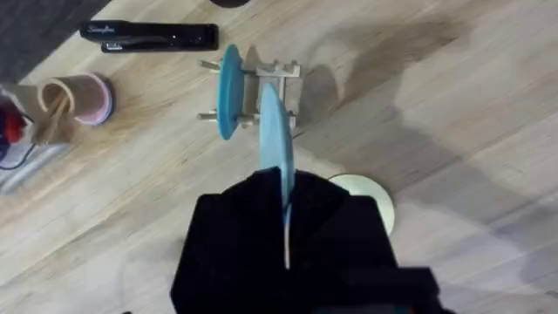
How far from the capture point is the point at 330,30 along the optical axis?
1.363 ft

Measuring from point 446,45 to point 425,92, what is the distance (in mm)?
61

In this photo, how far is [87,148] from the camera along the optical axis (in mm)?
522

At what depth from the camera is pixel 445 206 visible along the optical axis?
0.418 m

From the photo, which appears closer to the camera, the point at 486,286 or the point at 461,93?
the point at 461,93

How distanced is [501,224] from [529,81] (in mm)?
180

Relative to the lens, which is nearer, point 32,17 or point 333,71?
point 333,71

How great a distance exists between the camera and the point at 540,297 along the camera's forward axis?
0.411 m

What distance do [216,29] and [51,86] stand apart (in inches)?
9.54

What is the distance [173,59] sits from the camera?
1.532 ft

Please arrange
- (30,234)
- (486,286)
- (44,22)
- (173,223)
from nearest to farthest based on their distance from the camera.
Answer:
(486,286), (173,223), (30,234), (44,22)

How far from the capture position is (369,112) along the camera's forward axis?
1.381 feet

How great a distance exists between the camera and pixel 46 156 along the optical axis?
0.533 metres

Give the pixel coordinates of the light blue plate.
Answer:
[278, 149]

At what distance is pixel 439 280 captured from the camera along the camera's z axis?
1.423ft

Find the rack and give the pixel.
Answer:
(261, 92)

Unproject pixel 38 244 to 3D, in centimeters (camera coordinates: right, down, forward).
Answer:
(-43.9, 16.7, 57.3)

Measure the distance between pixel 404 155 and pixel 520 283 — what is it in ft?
0.732

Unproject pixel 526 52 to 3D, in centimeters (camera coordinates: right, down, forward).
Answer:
(28.6, -11.7, 37.3)
